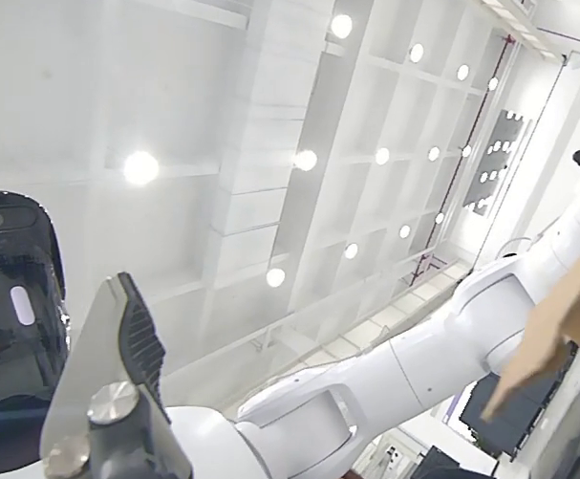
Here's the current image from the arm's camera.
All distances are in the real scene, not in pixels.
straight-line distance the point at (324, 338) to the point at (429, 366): 236 in
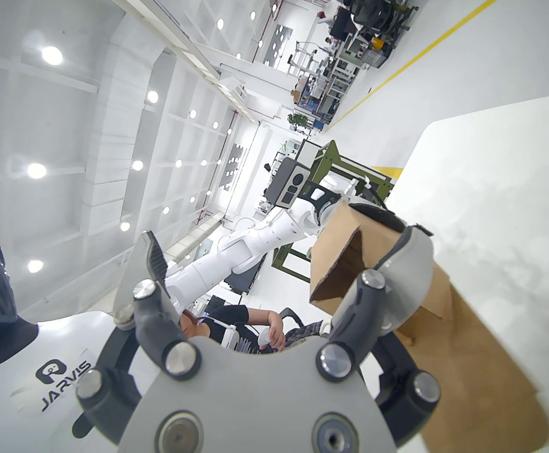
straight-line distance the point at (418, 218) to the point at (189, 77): 213 in
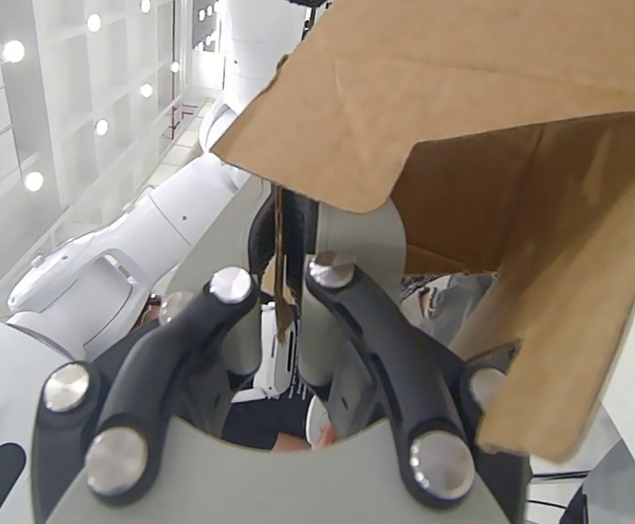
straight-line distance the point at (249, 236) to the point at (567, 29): 3 in
